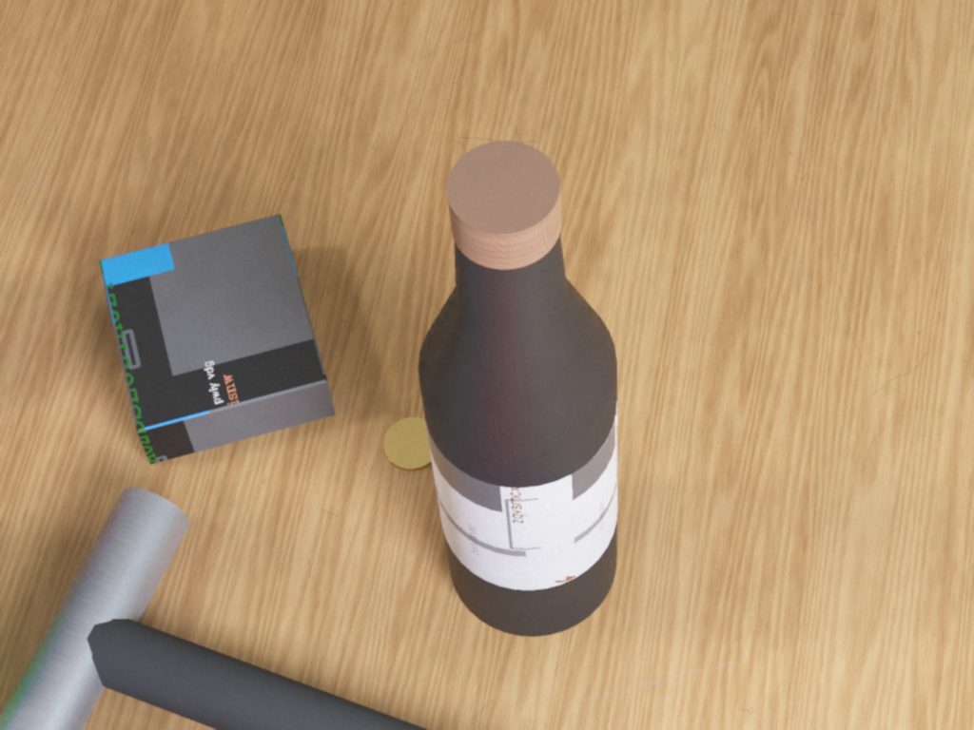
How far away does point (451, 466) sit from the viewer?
0.653 meters

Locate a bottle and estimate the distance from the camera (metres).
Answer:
(520, 405), 0.614 metres

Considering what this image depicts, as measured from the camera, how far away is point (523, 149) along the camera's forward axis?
567mm

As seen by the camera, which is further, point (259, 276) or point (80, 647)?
point (259, 276)

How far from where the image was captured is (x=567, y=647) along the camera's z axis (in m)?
0.742

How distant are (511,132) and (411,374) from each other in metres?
0.117

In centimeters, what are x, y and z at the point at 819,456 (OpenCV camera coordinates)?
(12.1, 3.3, 77.5)

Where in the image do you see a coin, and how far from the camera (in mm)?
(407, 444), 784 mm

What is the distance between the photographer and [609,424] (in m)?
0.648

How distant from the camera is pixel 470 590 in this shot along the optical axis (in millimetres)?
733

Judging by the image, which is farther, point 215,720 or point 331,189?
point 331,189

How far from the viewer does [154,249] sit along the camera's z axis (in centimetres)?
80.4

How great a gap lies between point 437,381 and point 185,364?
0.179 meters

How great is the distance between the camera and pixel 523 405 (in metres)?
0.614

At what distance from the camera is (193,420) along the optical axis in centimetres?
76.9

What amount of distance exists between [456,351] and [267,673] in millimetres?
167

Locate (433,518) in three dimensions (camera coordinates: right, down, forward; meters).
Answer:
(-0.019, 0.056, 0.770)

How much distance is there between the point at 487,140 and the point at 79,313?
175 mm

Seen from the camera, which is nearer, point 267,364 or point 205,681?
point 205,681
